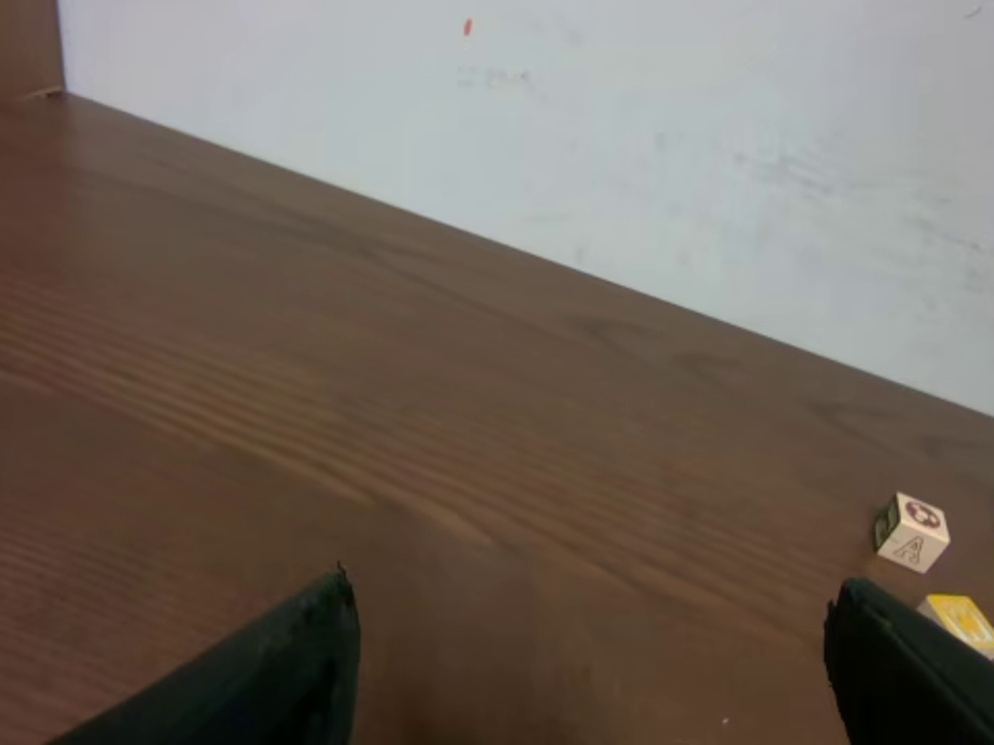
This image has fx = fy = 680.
- Is the cube at pixel column 910, row 524 at a distance of less than 20 cm from the tips of the gripper fingers? Reply YES or NO.
- NO
